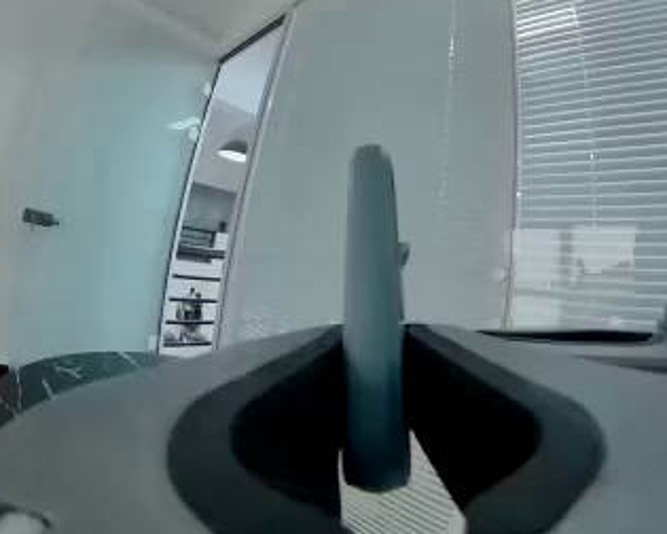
Please report how much more distance separates the camera from the surface at (293, 45) than from the surface at (305, 342).
=> By about 1.16m.
Tell me how far into the scene the surface at (206, 280) sits, measured from the camera.
=> About 2.70m.
What is the depth value of the surface at (416, 304)?
=> Around 0.77m.
